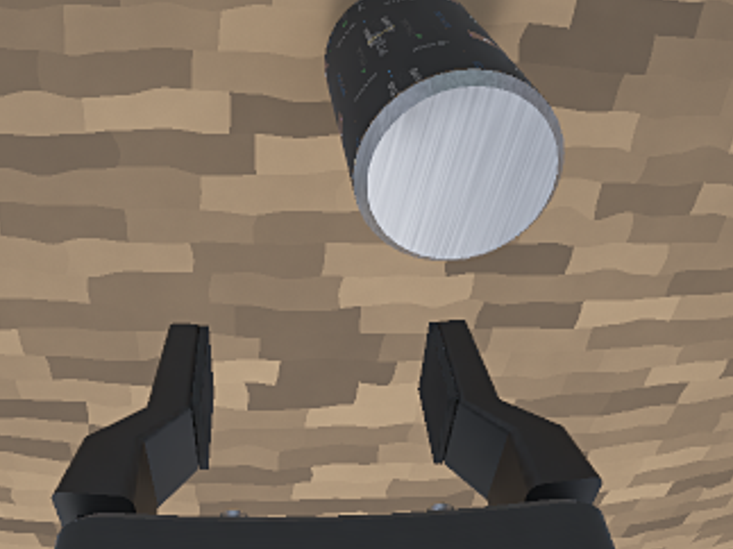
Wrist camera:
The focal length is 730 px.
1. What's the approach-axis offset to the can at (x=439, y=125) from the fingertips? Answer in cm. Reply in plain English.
In the gripper's forward direction, the gap from the tips to the can at (x=439, y=125) measures 7.9 cm.
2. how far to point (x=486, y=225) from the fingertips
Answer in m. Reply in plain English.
Measured from the fingertips, point (x=486, y=225) is 0.104 m away.
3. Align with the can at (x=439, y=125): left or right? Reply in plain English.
From the hand's current position, the can at (x=439, y=125) is to the right.
